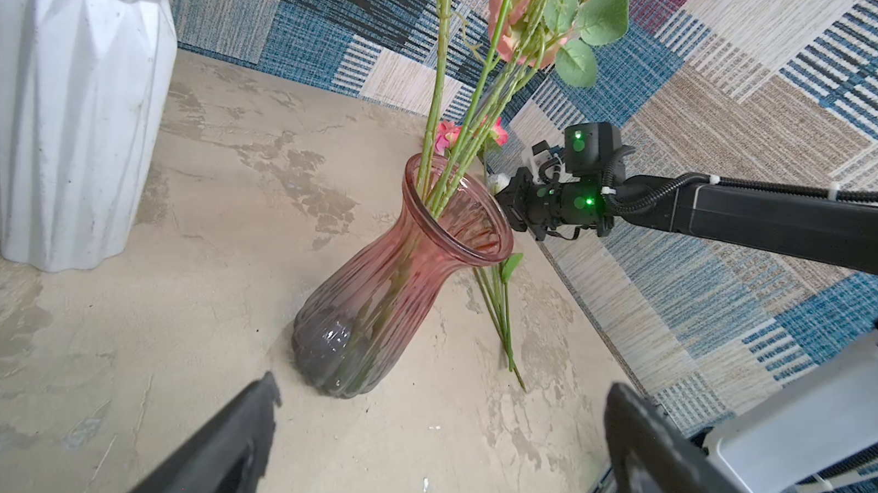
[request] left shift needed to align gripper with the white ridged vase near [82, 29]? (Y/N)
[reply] Y
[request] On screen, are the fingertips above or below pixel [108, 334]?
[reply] below
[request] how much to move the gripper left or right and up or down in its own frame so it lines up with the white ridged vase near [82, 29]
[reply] 18.0 centimeters to the left and 7.3 centimeters up
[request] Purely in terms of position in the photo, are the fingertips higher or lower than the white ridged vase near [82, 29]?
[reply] lower
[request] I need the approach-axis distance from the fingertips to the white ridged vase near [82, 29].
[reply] 14.4 centimeters
